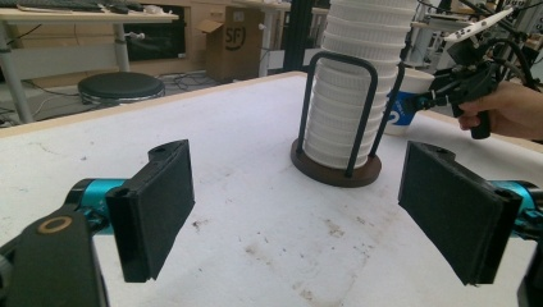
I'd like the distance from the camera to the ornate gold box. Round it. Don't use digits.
no ornate gold box in view

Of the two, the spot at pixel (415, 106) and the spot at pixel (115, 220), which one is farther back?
the spot at pixel (415, 106)

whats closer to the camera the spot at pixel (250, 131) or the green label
no green label visible

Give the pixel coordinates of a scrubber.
not in frame

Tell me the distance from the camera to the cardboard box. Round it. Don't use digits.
two hundred fifty-five centimetres

